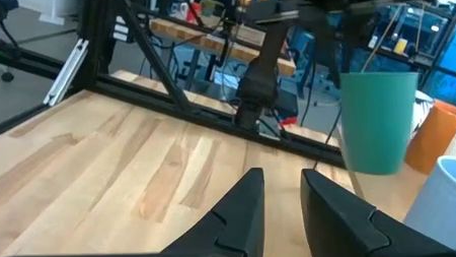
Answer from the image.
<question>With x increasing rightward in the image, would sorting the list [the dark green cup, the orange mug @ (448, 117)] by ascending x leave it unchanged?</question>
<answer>yes</answer>
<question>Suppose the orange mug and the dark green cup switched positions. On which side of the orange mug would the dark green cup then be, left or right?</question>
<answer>right</answer>
